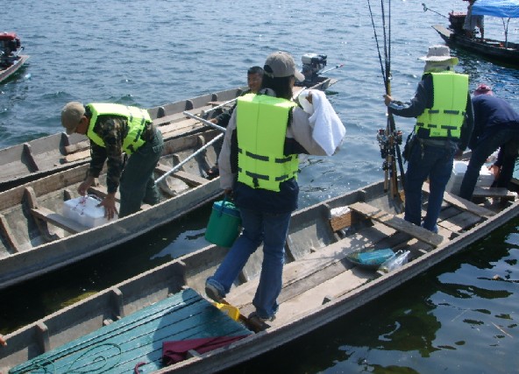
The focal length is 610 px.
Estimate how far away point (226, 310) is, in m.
6.336
